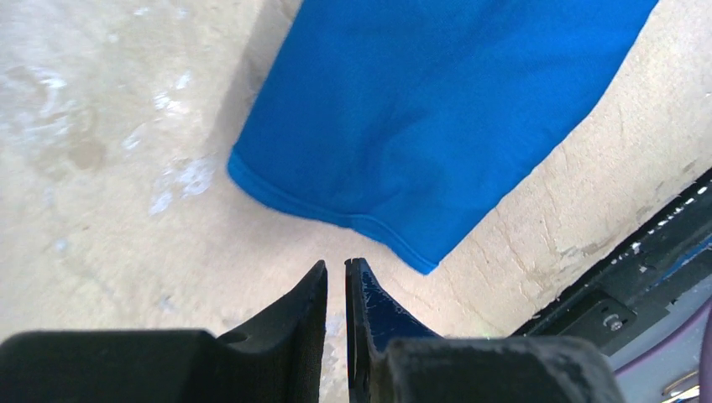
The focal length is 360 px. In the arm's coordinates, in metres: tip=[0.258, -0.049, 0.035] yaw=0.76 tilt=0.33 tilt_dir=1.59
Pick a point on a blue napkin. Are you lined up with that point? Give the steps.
Blue napkin: pixel (426, 94)
Going straight down, the gripper lands at: (330, 224)
Error right in the picture ≈ 0.032 m
Error up in the picture ≈ 0.066 m
Picture right, in the arm's axes = (cos(yaw), sin(yaw)) = (cos(0.76), sin(0.76)) = (0.725, 0.689)
Picture up, in the arm's axes = (-sin(yaw), cos(yaw)) = (-0.689, 0.725)
Move = error right × picture right + error up × picture up = 0.032 × (0.725, 0.689) + 0.066 × (-0.689, 0.725) = (-0.022, 0.070) m
Goal = tip + move = (0.258, -0.049) + (-0.022, 0.070) = (0.236, 0.021) m
Length of the move = √((-0.022)² + 0.070²) = 0.073 m
Lined up (within 0.02 m)? 0.073 ≥ 0.02, so no
